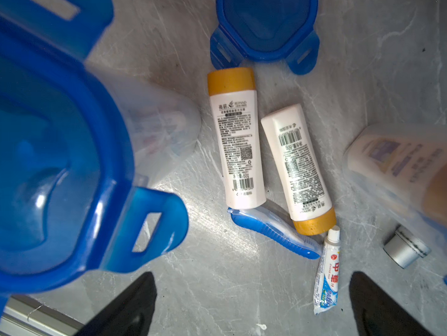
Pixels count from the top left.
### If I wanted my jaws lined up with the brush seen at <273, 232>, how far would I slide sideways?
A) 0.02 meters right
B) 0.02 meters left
A) 0.02 meters right

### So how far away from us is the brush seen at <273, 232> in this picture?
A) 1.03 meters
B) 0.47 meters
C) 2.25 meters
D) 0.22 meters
D) 0.22 meters

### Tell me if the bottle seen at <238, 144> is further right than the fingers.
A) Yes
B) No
B) No

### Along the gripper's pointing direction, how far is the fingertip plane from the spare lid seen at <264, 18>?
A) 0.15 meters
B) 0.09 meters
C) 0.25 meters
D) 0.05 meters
A) 0.15 meters

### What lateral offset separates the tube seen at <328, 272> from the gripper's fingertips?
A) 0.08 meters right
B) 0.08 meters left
A) 0.08 meters right

